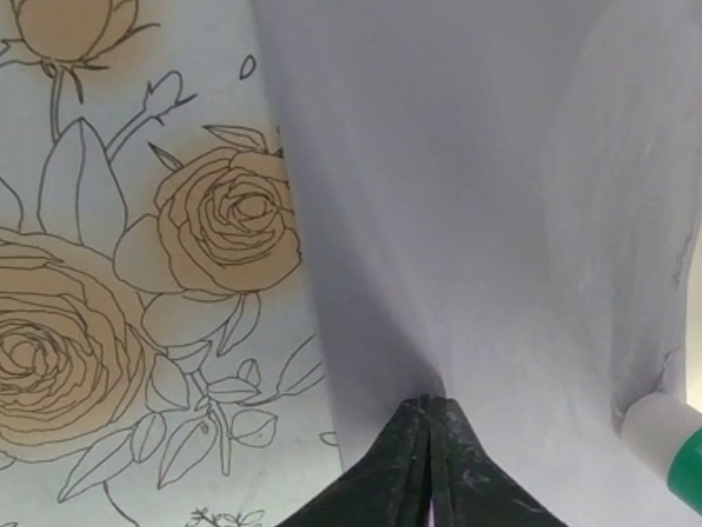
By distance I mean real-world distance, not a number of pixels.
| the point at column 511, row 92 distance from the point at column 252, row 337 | 6.4 cm |
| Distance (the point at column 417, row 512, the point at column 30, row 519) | 8.5 cm |
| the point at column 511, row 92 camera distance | 12.8 cm |
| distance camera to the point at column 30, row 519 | 13.7 cm |
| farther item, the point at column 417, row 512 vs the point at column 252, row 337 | the point at column 252, row 337 |
